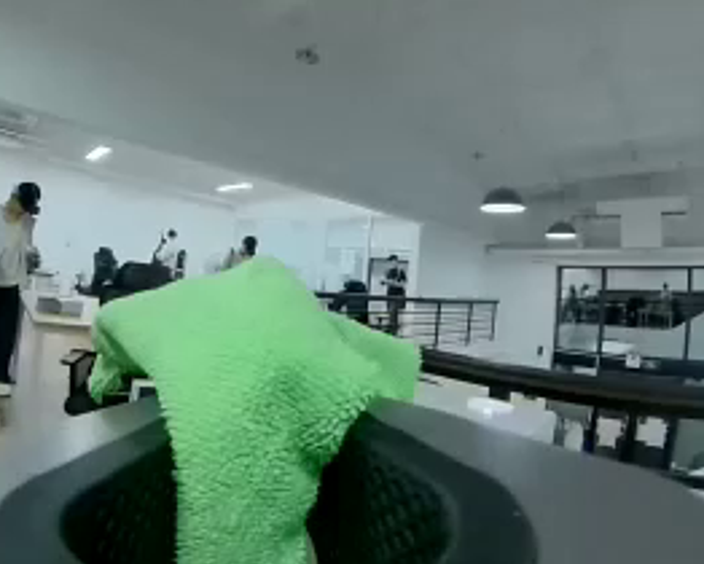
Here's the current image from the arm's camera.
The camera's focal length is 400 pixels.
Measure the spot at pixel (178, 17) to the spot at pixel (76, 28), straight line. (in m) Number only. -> 0.92
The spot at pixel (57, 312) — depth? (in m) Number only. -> 2.25
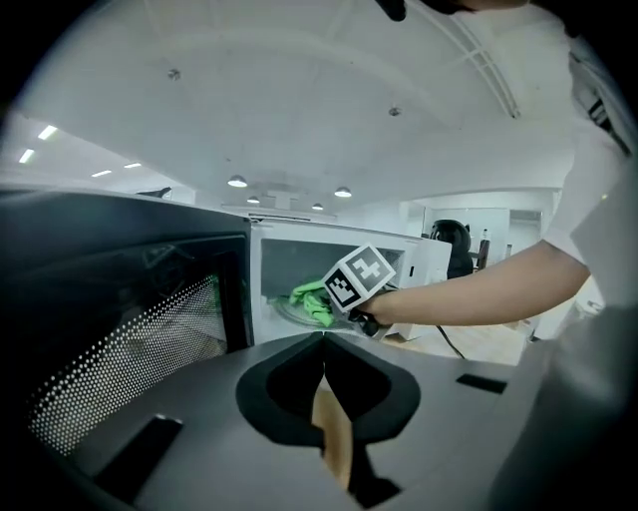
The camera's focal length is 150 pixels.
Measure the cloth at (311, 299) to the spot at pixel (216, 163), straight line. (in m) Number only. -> 5.20
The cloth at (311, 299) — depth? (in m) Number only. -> 0.34
